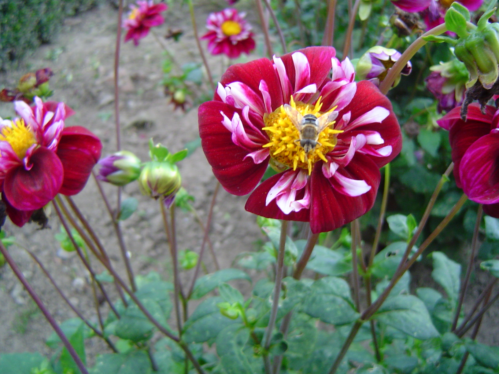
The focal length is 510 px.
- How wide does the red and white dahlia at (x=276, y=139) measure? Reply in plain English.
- It measures about 6.9 centimetres.
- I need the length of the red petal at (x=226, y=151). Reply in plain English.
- That's around 3.6 centimetres.
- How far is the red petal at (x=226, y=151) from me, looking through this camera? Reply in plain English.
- Approximately 18.5 centimetres.
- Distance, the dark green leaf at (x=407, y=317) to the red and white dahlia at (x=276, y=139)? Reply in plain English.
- They're about 10.8 centimetres apart.
